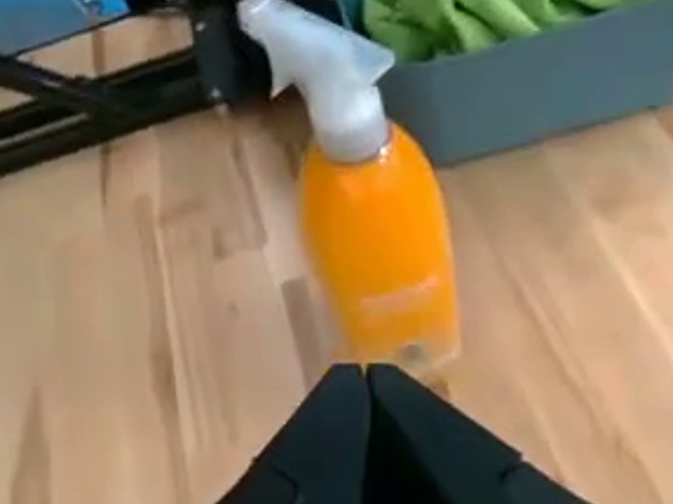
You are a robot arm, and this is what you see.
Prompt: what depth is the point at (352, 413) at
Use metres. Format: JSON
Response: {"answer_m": 0.087}

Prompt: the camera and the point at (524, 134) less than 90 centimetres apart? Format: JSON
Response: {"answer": true}

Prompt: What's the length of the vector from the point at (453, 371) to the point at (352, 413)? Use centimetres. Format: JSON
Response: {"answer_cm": 42.0}

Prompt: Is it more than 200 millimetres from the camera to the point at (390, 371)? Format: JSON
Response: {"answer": false}

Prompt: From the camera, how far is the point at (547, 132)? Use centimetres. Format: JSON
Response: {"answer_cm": 59.3}

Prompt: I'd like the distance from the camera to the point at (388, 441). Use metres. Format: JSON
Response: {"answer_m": 0.085}

